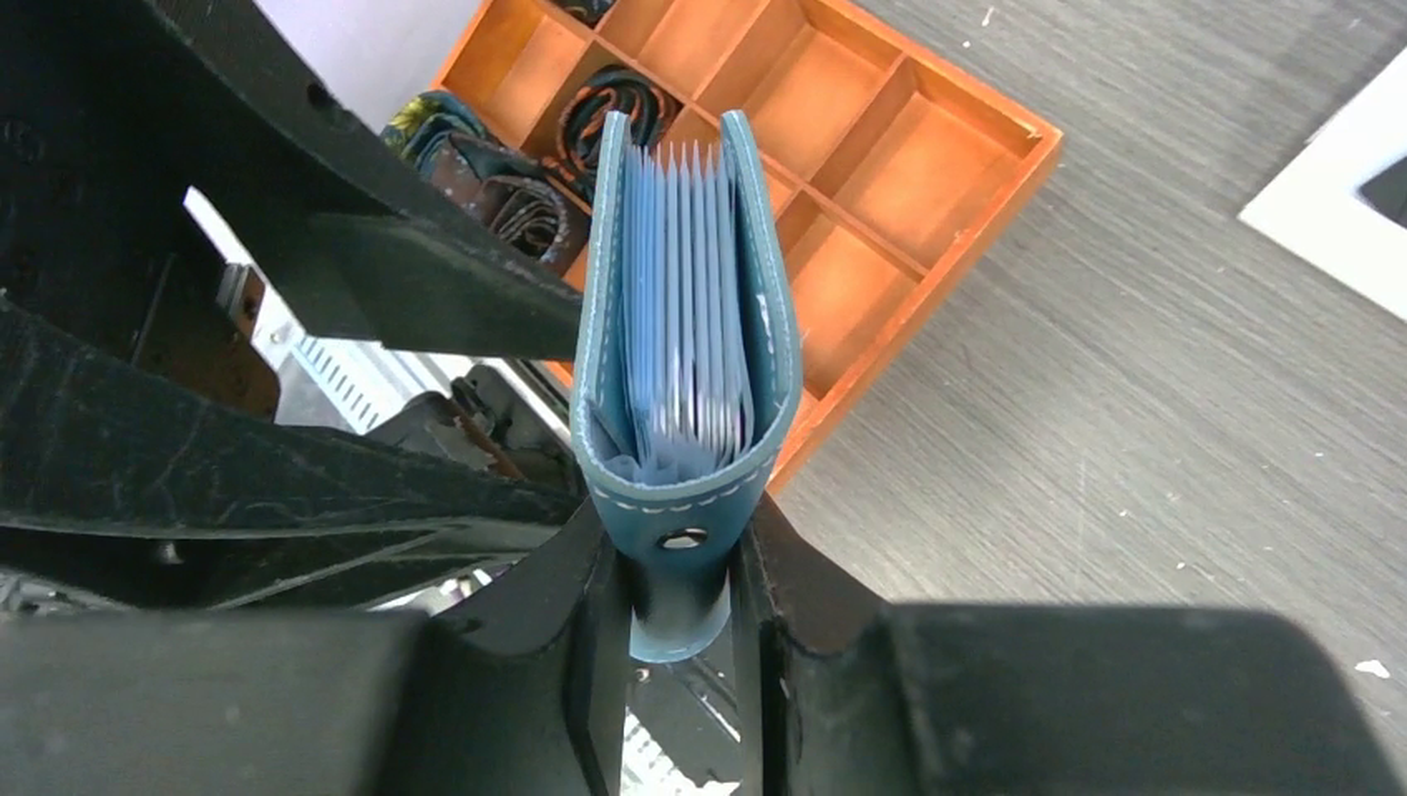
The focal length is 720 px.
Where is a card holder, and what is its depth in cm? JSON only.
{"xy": [686, 398], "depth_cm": 9.4}
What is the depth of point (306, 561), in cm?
12.8
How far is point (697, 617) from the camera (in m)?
0.128
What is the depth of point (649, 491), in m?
0.084
